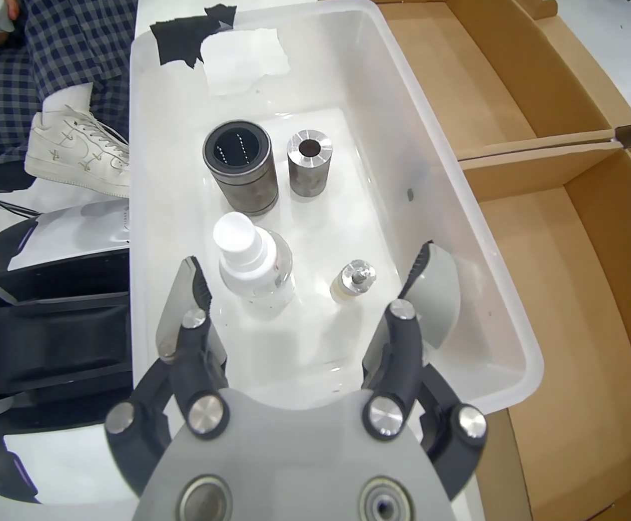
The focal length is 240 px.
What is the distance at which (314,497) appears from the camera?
4.7cm

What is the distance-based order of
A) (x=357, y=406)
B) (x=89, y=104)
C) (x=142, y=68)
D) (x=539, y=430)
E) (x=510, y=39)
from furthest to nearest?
(x=89, y=104), (x=510, y=39), (x=539, y=430), (x=142, y=68), (x=357, y=406)

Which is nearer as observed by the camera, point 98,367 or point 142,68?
point 142,68

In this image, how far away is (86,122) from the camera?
0.333 meters

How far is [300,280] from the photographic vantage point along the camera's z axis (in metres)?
0.221

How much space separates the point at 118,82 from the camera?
1.226 feet

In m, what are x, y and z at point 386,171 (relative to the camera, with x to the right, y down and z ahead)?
(0.062, -0.079, 0.211)

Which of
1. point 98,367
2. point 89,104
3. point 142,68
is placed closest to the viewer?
point 142,68

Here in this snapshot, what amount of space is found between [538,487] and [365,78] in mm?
388

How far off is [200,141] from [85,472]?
1.827 ft

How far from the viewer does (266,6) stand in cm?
31.4

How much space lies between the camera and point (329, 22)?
18.1 cm

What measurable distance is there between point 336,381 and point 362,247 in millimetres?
120

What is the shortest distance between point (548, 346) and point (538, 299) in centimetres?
4.3

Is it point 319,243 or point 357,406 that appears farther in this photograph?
point 319,243

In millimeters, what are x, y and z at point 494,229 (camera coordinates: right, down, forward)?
(180, -31, 240)

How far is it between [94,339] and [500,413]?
2.164ft

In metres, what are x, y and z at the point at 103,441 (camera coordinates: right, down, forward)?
(-0.355, 0.304, 0.366)

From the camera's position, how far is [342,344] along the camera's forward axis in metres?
0.210

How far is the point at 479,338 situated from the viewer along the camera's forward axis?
14.5 centimetres

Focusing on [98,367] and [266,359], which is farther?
[98,367]

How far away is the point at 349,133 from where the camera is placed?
0.846ft

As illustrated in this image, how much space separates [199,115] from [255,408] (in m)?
0.273
